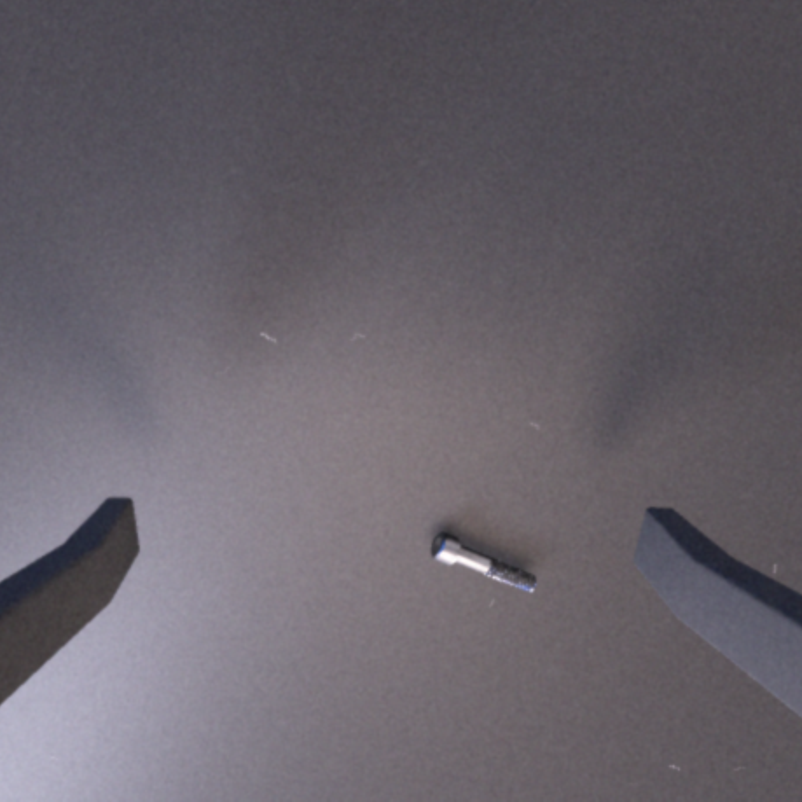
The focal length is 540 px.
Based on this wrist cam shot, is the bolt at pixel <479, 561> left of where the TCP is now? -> no
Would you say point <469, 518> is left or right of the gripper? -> right
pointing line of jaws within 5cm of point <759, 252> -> no
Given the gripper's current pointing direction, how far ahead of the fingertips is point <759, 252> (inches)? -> 1in
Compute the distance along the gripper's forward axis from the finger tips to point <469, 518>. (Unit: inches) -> 1in
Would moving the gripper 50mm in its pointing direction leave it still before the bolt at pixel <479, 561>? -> no
